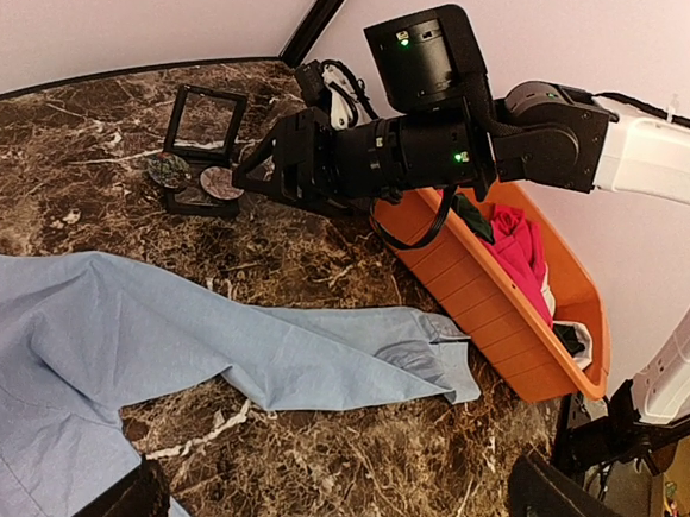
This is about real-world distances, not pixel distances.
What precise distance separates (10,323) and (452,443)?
388 millimetres

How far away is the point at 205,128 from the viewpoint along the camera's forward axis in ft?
1.385

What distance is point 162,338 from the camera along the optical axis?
234 mm

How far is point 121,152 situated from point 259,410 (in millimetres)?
264

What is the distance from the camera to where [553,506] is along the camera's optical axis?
0.223 ft

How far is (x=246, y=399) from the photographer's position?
0.280m

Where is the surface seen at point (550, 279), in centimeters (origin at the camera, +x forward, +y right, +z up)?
(60.7, 33.4, -3.3)

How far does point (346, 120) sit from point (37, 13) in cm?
33.0

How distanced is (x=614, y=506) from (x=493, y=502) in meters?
0.333

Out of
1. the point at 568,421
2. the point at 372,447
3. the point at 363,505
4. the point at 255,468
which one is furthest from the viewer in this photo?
the point at 568,421

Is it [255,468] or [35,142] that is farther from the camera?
[35,142]

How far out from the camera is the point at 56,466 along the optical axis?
6.79 inches

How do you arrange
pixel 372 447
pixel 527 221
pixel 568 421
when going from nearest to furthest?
pixel 372 447, pixel 568 421, pixel 527 221

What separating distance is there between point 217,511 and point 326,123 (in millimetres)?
289

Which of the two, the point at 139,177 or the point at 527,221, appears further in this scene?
the point at 527,221

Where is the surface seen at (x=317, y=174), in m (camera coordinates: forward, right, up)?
(0.285, -0.020, 0.060)

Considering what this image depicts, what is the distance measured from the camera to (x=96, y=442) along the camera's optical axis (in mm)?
196

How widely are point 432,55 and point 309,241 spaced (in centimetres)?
23.3

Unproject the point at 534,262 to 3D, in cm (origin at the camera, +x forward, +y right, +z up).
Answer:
(55.5, 27.8, -0.4)

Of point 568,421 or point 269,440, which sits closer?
point 269,440

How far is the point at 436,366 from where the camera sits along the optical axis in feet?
1.170

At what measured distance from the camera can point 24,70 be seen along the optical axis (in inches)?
12.00

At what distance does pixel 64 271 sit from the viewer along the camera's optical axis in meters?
0.231
